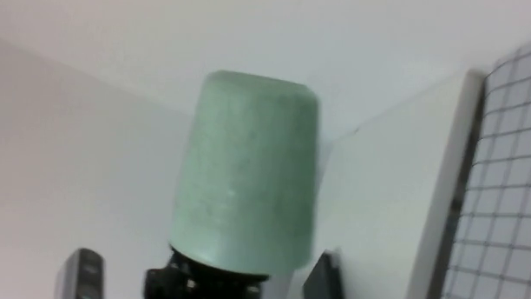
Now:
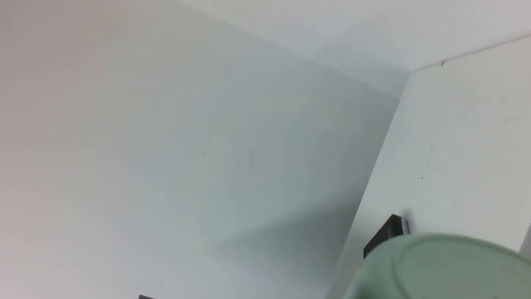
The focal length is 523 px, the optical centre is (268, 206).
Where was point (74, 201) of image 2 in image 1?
[27, 253]
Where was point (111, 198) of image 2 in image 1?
[63, 251]
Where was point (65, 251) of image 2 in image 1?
out of view
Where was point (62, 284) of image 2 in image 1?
out of view
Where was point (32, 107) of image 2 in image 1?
out of view
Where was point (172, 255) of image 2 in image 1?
out of view
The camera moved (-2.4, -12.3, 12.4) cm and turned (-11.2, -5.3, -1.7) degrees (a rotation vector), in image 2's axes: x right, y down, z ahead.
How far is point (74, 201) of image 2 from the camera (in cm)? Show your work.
In image 1: (27, 253)
Lens distortion: small
Corrected for the turn = (27, 253) rotated by (11.2, 5.3, 1.7) degrees = (83, 144)
Parallax in y = 144 − 201 = -57 px
Pixels from centre = 144 − 206 = -62 px
Depth = (focal length × move down − pixels from centre × move ahead) ÷ parallax = (523 × (-12.3) − (-62) × 12.4) ÷ (-57) = (-6432.9 − (-768.8)) ÷ (-57) = -5664.1 ÷ (-57) = 99.4 cm
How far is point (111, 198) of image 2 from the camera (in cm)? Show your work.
In image 1: (63, 251)
Lens distortion: small
Corrected for the turn = (63, 251) rotated by (11.2, 5.3, 1.7) degrees = (117, 143)
Parallax in y = 143 − 198 = -55 px
Pixels from centre = 143 − 206 = -63 px
Depth = (focal length × move down − pixels from centre × move ahead) ÷ parallax = (523 × (-12.3) − (-63) × 12.4) ÷ (-55) = (-6432.9 − (-781.2)) ÷ (-55) = -5651.7 ÷ (-55) = 102.8 cm
